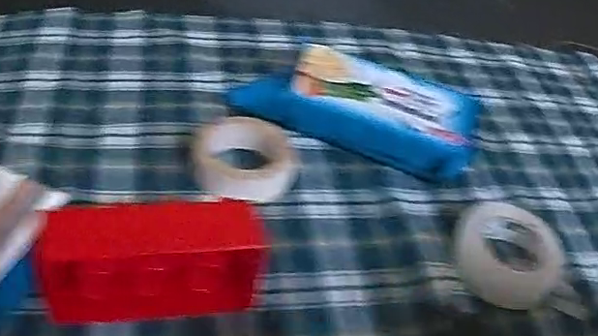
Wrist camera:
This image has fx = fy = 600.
Query: To bring the red block seen at column 151, row 261 to the blue wipes pack seen at column 361, row 108, should the robot move it toward the left or the right side of the image?
Result: Right.
Query: Does the red block seen at column 151, row 261 lie closer to the camera than the blue wipes pack seen at column 361, row 108, or farther from it?
Result: Closer.
Query: quick one: in the image, would the red block seen at column 151, row 261 go down or up to get to the blue wipes pack seen at column 361, row 108?
Result: Up.
